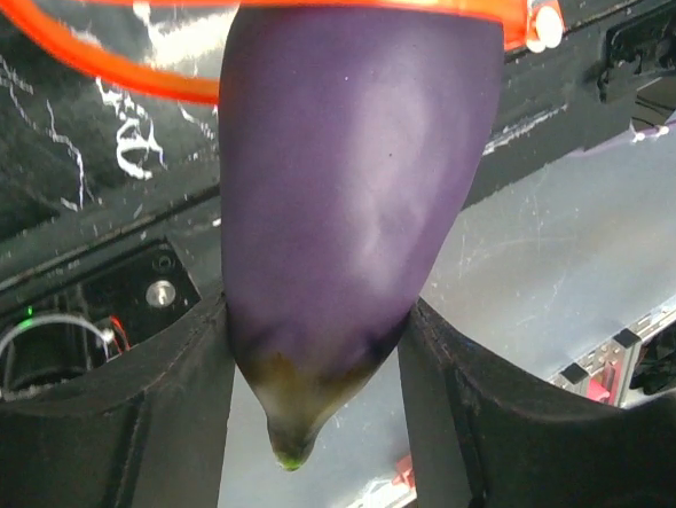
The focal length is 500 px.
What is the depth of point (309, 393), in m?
0.118
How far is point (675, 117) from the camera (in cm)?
54.2
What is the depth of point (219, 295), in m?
0.129
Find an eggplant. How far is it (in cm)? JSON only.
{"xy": [360, 86], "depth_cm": 10.1}
